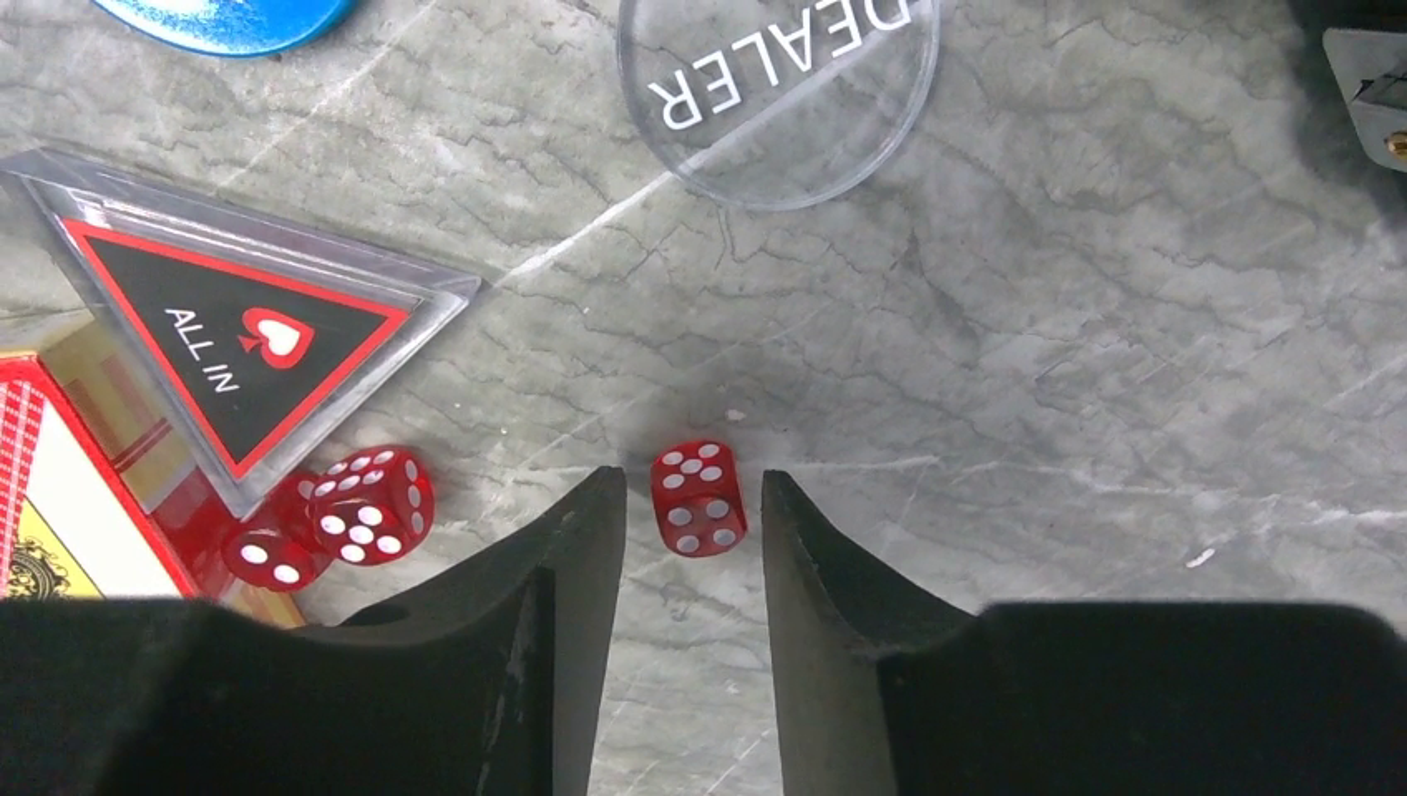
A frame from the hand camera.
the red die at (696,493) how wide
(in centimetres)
2 cm

